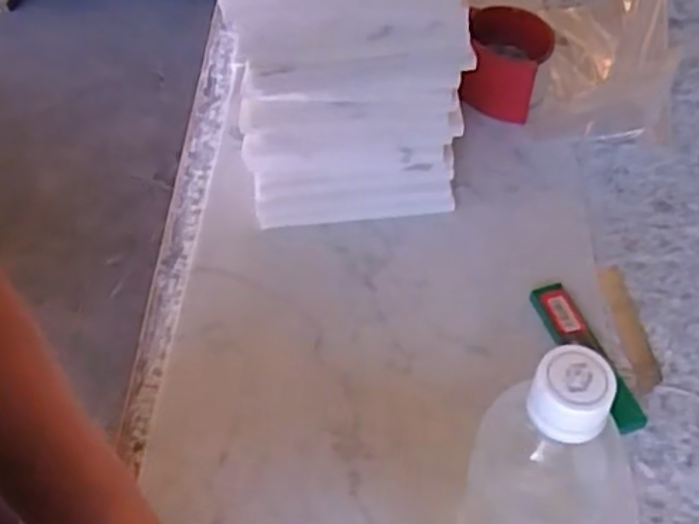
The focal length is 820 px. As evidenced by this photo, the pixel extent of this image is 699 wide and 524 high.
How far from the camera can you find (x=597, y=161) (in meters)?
0.679

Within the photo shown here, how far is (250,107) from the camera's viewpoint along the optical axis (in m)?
0.577

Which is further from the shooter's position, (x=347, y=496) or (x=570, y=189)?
(x=570, y=189)

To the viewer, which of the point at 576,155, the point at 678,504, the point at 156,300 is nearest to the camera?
the point at 678,504

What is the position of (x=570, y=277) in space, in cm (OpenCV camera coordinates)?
(16.1, 1.0, 60.0)

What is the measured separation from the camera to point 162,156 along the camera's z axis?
1830 mm

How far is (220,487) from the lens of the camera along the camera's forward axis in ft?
1.694

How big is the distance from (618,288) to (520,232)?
83 mm

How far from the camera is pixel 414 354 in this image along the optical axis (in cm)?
56.3

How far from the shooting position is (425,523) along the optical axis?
0.494 m

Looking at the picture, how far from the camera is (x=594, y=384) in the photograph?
0.313 metres

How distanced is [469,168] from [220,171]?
0.688 ft

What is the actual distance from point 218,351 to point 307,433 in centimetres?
9.0

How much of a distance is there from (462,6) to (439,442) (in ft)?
0.896

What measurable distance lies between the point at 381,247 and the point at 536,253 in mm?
116

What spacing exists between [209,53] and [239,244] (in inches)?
10.76

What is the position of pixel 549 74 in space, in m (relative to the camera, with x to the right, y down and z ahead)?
(0.176, -0.167, 0.715)

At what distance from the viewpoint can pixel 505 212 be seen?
2.121ft

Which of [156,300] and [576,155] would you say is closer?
[156,300]

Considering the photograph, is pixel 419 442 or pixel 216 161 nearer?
pixel 419 442

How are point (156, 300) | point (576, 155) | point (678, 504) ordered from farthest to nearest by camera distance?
point (576, 155)
point (156, 300)
point (678, 504)

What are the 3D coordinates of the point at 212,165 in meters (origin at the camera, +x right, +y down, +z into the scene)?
(-0.119, -0.085, 0.698)

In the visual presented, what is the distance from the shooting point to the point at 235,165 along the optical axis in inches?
27.31
